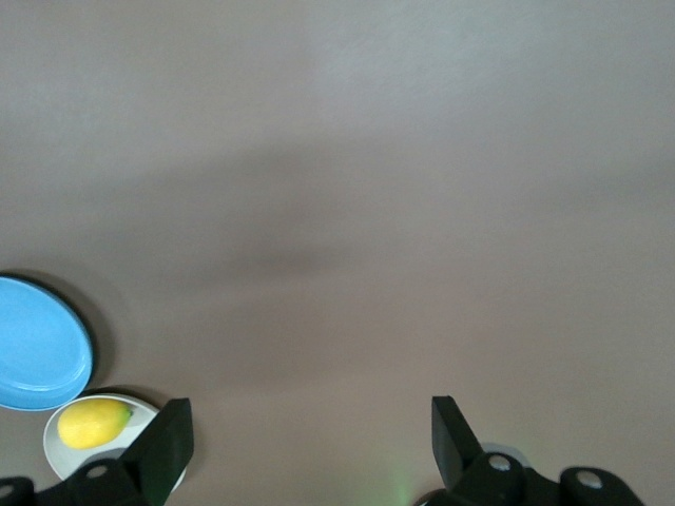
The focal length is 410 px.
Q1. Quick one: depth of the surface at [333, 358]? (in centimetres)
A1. 53.6

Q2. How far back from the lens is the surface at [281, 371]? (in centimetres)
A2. 54.6

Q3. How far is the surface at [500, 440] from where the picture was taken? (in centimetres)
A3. 56.8

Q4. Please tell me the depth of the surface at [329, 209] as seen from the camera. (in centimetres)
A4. 46.8

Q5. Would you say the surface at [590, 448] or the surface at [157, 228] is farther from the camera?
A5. surface at [590, 448]

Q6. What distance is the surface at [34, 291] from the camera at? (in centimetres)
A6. 50.7

